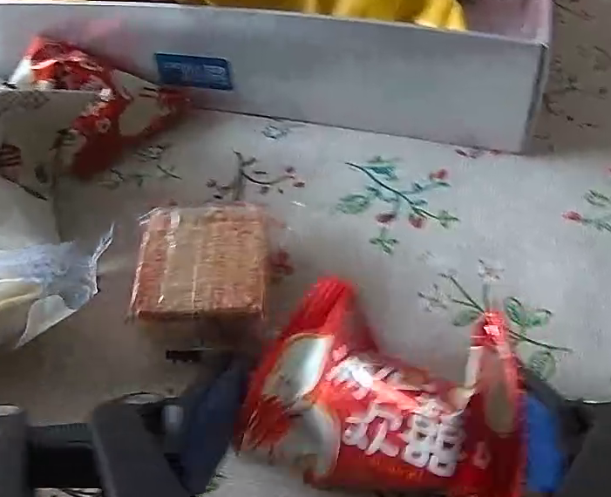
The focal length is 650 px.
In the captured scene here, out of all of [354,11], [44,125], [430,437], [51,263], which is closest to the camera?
[430,437]

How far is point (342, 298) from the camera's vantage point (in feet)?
0.487

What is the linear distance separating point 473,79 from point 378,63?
0.032 meters

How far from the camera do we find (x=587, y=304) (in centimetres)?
17.6

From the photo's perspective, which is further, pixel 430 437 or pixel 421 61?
pixel 421 61

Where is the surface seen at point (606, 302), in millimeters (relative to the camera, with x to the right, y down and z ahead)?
(88, 17, 177)

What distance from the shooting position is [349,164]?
222 millimetres

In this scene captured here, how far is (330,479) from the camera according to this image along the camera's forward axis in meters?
0.124

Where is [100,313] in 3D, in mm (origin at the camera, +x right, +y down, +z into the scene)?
(-61, 19, 185)

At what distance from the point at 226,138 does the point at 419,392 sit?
0.143 m

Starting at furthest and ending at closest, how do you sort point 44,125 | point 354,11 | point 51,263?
point 354,11 → point 44,125 → point 51,263

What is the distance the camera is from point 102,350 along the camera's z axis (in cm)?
17.6

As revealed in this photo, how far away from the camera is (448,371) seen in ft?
0.545

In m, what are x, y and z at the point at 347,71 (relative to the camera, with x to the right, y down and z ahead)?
(0.014, -0.060, 0.215)

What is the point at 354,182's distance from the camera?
8.52 inches

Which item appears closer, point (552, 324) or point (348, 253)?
point (552, 324)

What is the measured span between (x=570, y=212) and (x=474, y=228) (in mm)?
35

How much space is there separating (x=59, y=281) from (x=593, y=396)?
145mm

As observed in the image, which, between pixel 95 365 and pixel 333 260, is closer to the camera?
pixel 95 365

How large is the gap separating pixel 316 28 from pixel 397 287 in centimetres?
8.9

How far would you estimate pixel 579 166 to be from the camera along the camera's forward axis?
0.709ft

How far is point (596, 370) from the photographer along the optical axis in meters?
0.161

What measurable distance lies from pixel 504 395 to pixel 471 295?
70 millimetres
